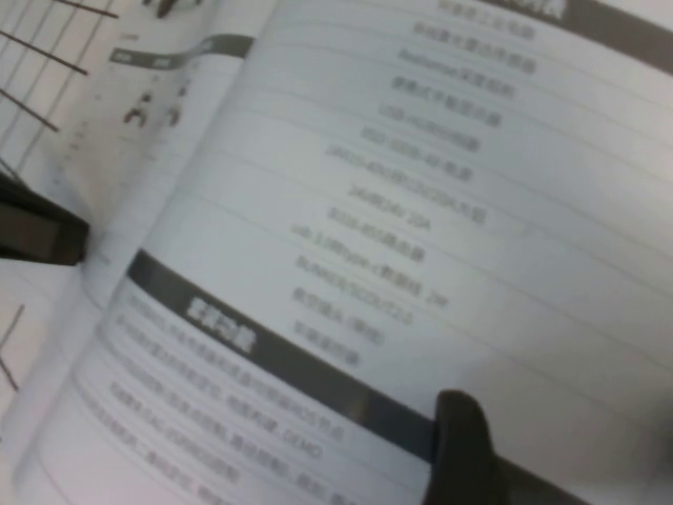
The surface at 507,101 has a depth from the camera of 16.6 cm.
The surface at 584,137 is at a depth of 15.8 cm.
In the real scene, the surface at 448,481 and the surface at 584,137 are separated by 10.5 cm, point to point.
